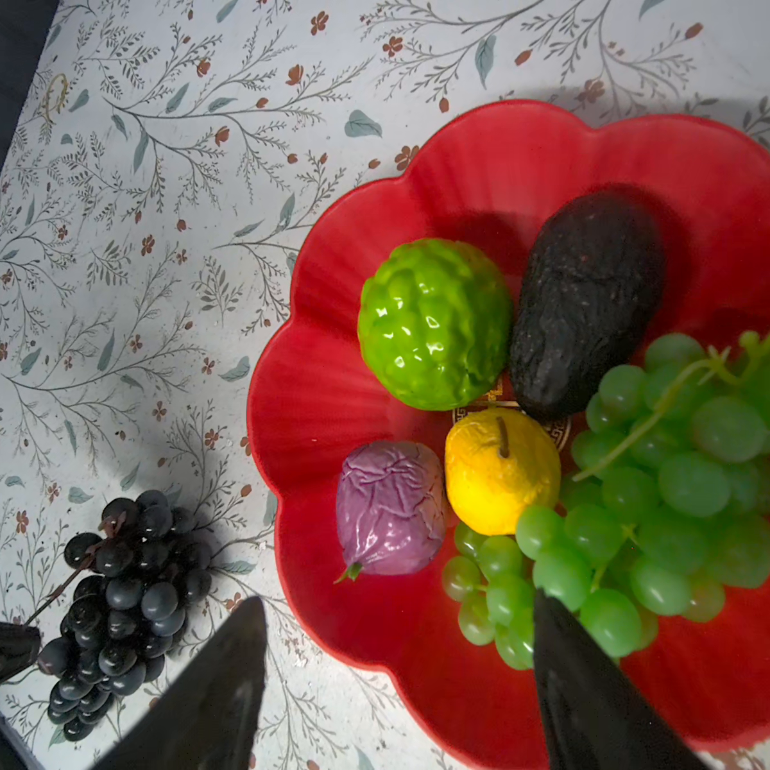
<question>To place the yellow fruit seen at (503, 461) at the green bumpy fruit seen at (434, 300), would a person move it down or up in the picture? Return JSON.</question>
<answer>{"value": "up"}</answer>
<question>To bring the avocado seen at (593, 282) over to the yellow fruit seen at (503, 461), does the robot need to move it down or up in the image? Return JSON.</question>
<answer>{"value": "down"}</answer>
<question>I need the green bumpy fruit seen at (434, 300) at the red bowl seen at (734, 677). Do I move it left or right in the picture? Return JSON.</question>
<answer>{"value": "right"}</answer>
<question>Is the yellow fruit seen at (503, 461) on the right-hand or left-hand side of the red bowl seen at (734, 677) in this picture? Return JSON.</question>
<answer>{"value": "left"}</answer>
